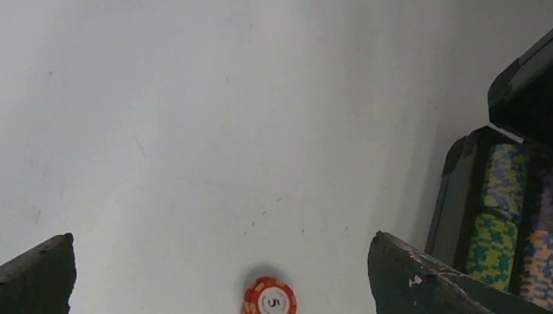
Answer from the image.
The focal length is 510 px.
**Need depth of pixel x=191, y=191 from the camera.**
about 434mm

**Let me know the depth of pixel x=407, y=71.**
about 564mm

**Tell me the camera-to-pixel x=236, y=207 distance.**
about 443mm

